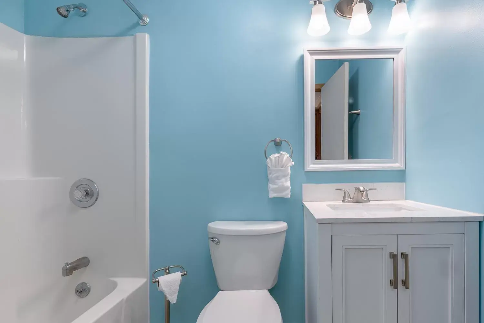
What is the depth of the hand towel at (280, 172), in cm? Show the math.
Edge pixels: (280, 151), (280, 197)
Actual size ≈ 25.8 cm
Apparent size = 197 - 151 = 46 px
Focal length ≈ 260 px
Depth = focal length * actual size / apparent size = 260 * 25.8 / 46 = 145.8 cm
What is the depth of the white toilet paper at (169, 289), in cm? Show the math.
Edge pixels: (173, 272), (173, 303)
Actual size ≈ 15.3 cm
Apparent size = 303 - 272 = 31 px
Depth = focal length * actual size / apparent size = 260 * 15.3 / 31 = 128.3 cm
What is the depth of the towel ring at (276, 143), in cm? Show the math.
Edge pixels: (263, 150), (292, 150)
Actual size ≈ 17.0 cm
Apparent size = 292 - 263 = 29 px
Depth = focal length * actual size / apparent size = 260 * 17.0 / 29 = 152.4 cm
